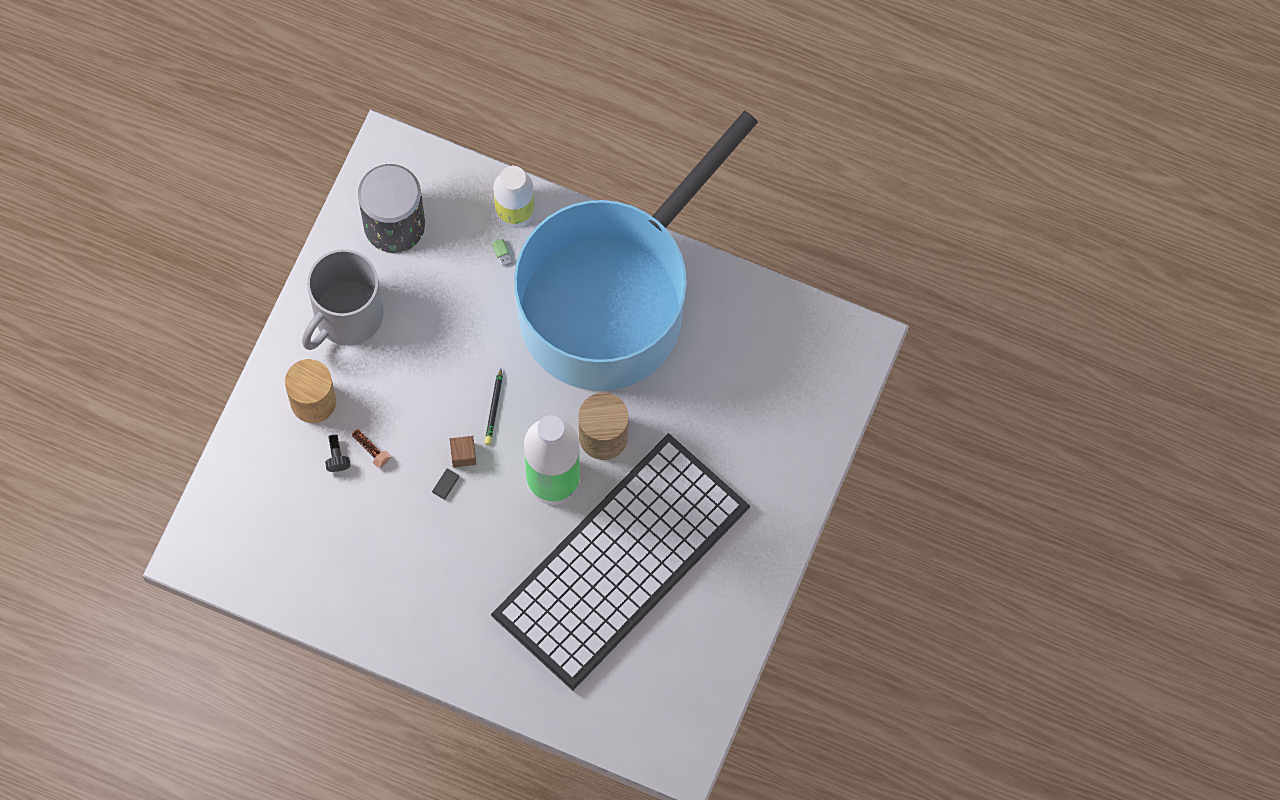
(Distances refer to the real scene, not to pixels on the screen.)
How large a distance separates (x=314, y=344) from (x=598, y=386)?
0.337 meters

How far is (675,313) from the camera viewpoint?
4.148 m

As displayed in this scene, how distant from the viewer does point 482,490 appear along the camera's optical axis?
4082mm

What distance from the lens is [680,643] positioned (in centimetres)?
402.7

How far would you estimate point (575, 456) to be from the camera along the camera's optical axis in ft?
12.961

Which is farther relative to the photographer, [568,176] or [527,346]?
[568,176]

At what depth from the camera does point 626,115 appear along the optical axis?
509.8 centimetres

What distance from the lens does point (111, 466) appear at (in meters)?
4.924

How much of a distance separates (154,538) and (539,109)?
84.4 cm

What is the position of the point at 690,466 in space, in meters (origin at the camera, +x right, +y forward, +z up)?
(0.059, 4.076, -0.078)

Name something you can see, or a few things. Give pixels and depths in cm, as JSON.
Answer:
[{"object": "plug", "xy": [502, 252], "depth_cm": 416.3}, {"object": "keyboard", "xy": [620, 561], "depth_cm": 403.9}]

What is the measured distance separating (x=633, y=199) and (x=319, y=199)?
455mm

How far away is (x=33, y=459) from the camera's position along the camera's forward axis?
492.6 centimetres

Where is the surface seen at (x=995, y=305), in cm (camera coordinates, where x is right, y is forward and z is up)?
(51.1, 501.2, 13.6)

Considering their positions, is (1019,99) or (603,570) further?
(1019,99)

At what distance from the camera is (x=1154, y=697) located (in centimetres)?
483.5

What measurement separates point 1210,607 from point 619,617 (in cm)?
118.8
